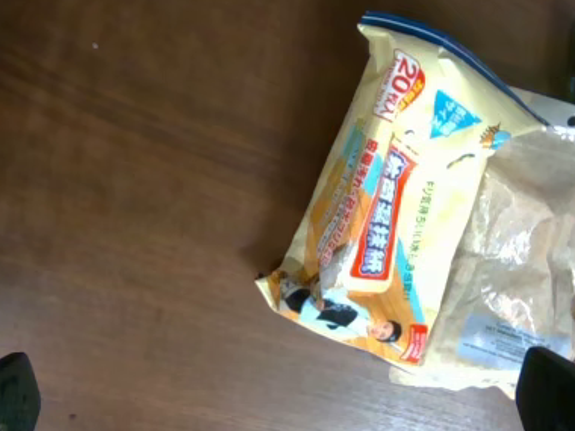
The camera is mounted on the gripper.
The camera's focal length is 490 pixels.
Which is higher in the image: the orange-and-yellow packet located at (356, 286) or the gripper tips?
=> the orange-and-yellow packet located at (356, 286)
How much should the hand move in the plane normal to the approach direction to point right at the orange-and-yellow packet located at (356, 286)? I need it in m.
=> right 0.045 m / down 0.103 m
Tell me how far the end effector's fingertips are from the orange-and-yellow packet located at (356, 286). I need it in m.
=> approximately 0.208 m
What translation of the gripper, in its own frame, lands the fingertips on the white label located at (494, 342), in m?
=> right 0.152 m / down 0.171 m / forward 0.201 m
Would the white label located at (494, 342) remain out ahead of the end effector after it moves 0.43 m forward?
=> no
